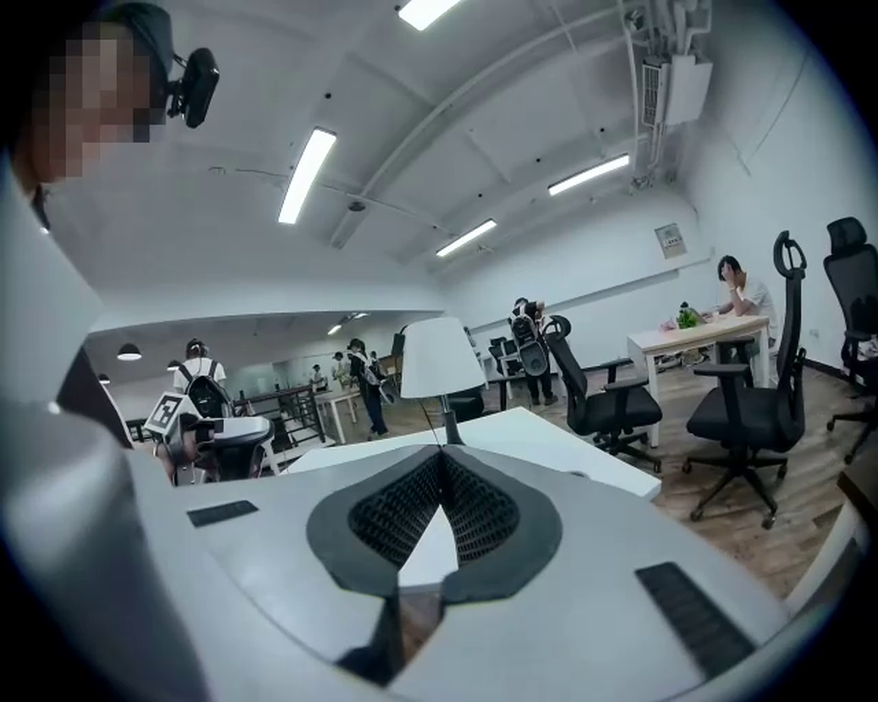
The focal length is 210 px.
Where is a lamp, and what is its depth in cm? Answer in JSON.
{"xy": [441, 362], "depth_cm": 44.7}
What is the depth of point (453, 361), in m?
0.45
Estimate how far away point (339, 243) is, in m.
3.39
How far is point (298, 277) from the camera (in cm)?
295.9
